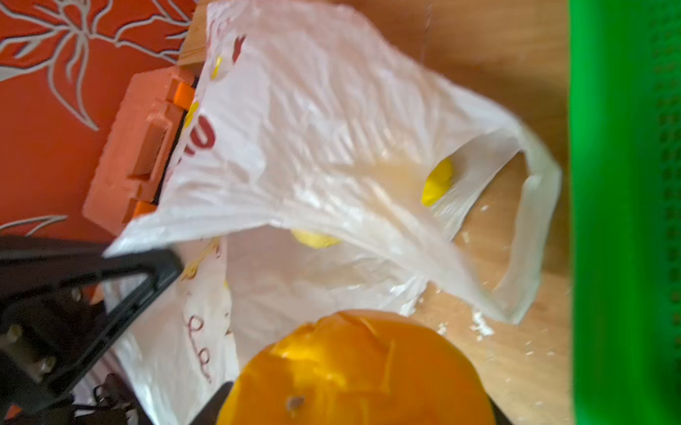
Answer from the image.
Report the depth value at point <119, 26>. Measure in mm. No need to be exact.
637 mm
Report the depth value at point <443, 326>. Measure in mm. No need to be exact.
256 mm
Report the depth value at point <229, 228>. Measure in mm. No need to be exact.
172 mm
